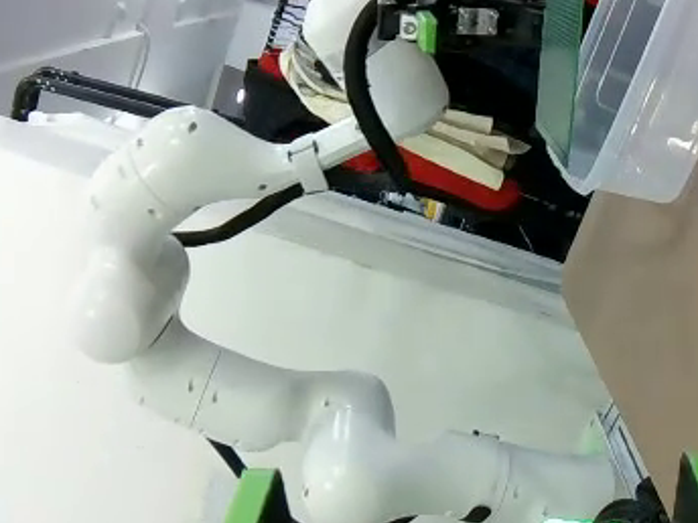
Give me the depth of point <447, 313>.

1950 mm

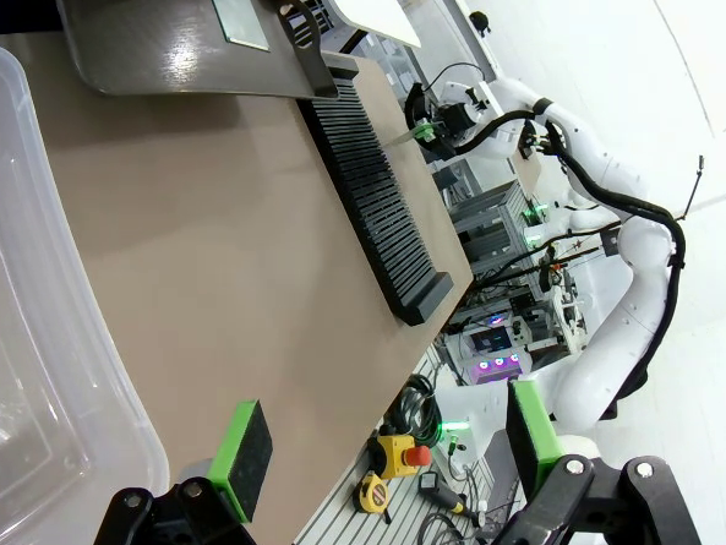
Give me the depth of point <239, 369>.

439 mm

